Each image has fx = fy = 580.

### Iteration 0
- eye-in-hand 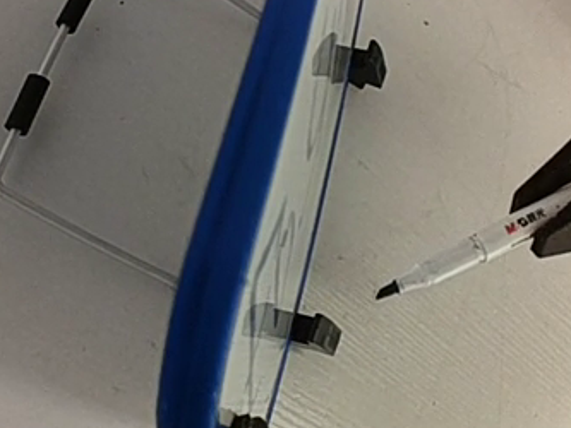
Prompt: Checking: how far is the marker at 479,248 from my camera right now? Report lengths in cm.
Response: 17.3cm

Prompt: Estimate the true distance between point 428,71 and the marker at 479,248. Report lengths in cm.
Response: 23.3cm

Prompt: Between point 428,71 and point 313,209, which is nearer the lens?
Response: point 313,209

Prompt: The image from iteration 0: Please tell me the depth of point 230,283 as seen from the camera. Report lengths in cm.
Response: 5.3cm

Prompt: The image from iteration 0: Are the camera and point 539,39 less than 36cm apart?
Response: no


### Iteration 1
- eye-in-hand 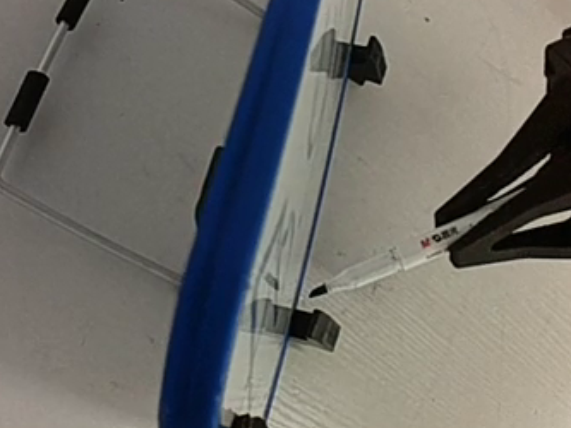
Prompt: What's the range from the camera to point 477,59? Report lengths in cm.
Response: 40.8cm

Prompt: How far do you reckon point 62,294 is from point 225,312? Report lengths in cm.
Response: 20.0cm

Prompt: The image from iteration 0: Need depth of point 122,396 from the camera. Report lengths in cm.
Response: 23.6cm

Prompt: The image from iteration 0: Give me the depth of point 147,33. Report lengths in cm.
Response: 28.2cm

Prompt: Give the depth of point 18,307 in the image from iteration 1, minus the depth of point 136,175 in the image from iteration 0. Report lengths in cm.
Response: -3.8cm

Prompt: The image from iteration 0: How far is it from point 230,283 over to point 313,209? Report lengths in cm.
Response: 25.5cm

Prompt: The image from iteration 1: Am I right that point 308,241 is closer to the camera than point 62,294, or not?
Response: no

